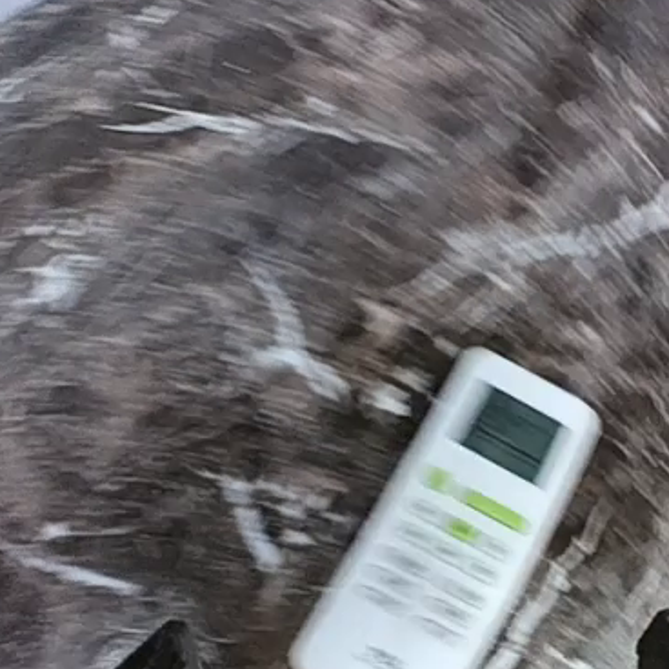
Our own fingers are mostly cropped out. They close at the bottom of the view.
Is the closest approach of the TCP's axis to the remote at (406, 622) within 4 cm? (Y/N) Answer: N
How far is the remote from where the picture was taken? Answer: approx. 19.4 cm
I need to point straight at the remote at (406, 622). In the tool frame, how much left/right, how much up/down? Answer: left by 0.4 cm; down by 8.3 cm
